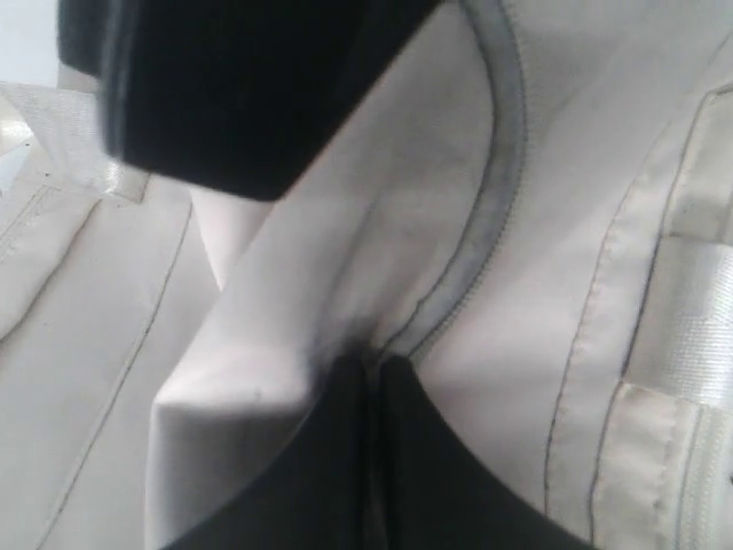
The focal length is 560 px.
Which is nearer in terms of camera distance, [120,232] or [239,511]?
[239,511]

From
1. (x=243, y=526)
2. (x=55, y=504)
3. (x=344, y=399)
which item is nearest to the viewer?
(x=243, y=526)

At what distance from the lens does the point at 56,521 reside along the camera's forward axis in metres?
0.213

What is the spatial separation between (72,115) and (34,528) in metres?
0.171

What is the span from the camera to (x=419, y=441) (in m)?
0.084

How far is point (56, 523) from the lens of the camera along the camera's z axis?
21.2cm

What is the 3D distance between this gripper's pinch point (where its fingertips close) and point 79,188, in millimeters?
208

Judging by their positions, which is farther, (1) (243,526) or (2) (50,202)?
(2) (50,202)

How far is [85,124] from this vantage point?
256 mm

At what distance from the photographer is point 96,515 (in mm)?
208

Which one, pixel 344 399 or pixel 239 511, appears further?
pixel 344 399

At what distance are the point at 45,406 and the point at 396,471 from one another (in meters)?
0.210

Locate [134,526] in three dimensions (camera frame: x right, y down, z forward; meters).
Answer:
(-0.081, 0.098, 0.201)

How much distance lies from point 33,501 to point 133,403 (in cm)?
5.3

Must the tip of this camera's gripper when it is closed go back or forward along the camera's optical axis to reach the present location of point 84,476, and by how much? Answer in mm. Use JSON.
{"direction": "forward", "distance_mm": 98}

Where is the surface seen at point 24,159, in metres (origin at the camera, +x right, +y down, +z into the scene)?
(-0.163, -0.043, 0.273)

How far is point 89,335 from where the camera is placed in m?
0.242

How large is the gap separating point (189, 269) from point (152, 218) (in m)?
0.034

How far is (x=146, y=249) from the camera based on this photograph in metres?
0.249

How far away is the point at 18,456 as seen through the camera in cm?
23.1

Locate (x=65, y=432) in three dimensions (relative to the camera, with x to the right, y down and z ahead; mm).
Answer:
(-119, 73, 228)

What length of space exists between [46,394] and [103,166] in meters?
0.102

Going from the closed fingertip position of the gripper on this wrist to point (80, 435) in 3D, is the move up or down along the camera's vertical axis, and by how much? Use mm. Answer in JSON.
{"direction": "down", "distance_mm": 42}

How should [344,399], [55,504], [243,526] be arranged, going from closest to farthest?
[243,526] → [344,399] → [55,504]

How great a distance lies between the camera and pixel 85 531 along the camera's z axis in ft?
0.678

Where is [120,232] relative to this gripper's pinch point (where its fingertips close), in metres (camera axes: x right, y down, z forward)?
(-0.112, -0.040, 0.136)
